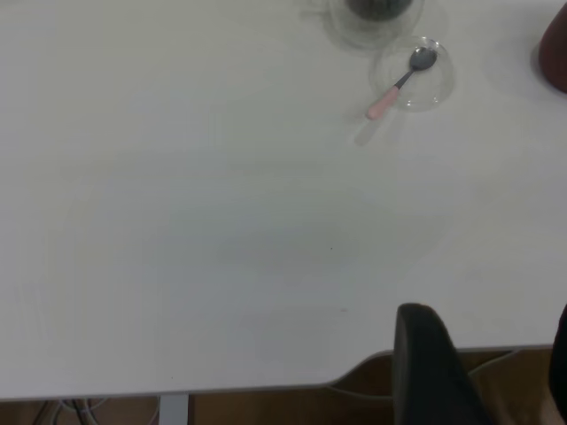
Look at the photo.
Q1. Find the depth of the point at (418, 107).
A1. 56.7 cm

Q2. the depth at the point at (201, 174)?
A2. 53.4 cm

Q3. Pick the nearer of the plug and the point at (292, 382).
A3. Plug not visible

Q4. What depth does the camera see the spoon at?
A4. 57.2 cm

